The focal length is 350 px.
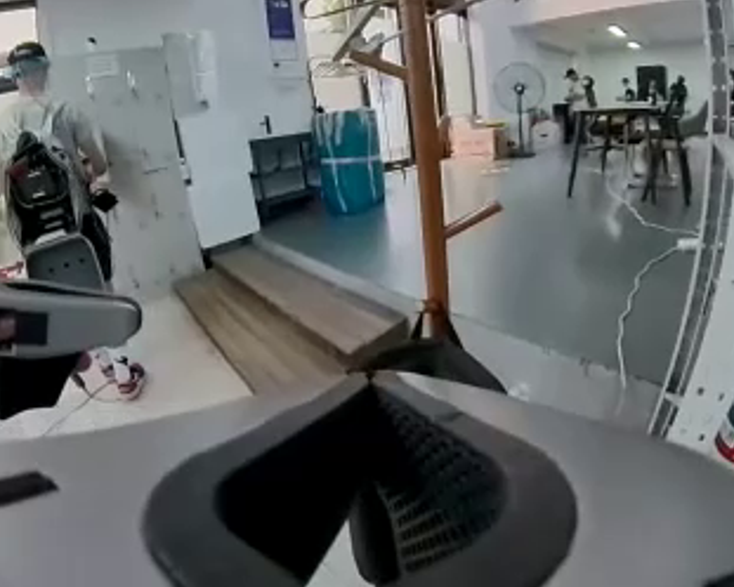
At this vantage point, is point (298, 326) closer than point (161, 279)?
Yes

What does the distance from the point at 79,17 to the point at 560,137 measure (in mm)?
5819

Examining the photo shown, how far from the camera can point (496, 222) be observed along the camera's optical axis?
2353 mm

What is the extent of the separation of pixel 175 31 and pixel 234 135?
3.447ft

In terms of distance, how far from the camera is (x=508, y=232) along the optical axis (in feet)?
7.148

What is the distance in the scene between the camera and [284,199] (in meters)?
3.196

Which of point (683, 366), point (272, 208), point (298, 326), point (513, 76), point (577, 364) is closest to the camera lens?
point (683, 366)

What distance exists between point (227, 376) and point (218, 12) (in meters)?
2.969

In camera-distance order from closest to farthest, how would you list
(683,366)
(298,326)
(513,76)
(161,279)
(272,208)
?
(683,366) < (298,326) < (161,279) < (272,208) < (513,76)

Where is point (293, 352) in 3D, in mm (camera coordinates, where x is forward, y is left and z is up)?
(1731, 349, -288)

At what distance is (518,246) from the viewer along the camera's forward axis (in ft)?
6.438

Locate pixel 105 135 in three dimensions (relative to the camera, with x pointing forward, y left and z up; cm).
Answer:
(201.4, 187.4, 101.1)

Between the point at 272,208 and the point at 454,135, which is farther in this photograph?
the point at 454,135

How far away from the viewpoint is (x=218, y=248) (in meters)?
2.834

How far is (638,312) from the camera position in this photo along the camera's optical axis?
3.954 ft

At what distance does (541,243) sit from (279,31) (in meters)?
3.048

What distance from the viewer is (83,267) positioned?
1.091m

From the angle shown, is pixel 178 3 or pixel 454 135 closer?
pixel 178 3

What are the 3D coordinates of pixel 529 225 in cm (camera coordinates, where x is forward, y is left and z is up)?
(222.9, -109.8, 42.7)

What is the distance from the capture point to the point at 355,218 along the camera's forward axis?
2.919 meters

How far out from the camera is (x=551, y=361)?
1.171 m

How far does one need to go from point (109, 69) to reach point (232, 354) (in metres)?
2.177

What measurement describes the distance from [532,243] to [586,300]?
67.2cm
